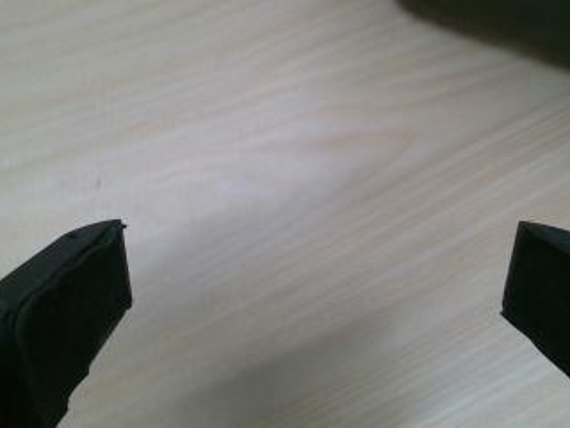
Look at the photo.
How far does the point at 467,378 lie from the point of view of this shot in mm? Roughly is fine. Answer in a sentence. The z-distance from the camera to the point at 467,378 is 136 millimetres.
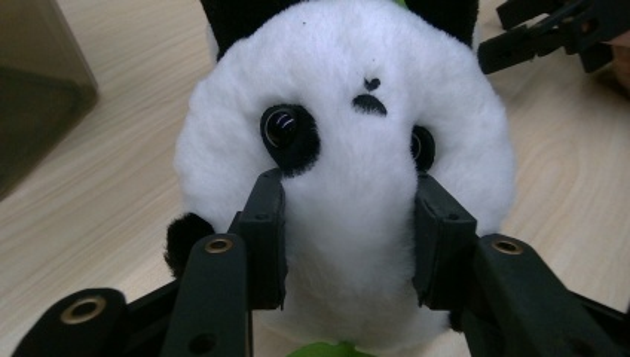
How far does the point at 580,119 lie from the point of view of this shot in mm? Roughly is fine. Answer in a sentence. The z-distance from the camera to the point at 580,119 is 232 millimetres.
